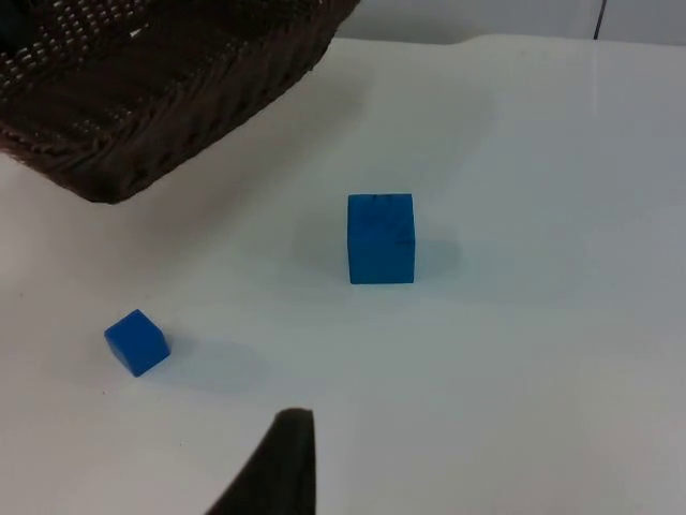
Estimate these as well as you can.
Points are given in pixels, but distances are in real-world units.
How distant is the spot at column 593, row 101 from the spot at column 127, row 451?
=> 0.522 meters
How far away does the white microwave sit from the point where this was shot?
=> The camera can't see the white microwave from here.
